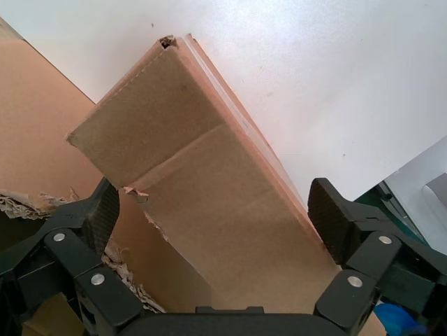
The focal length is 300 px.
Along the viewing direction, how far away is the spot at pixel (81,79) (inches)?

13.6

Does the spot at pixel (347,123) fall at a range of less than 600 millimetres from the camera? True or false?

True

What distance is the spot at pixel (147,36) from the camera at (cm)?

33.5

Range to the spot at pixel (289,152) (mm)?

421

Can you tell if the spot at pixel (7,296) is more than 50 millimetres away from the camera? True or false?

True

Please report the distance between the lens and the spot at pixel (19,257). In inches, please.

3.6

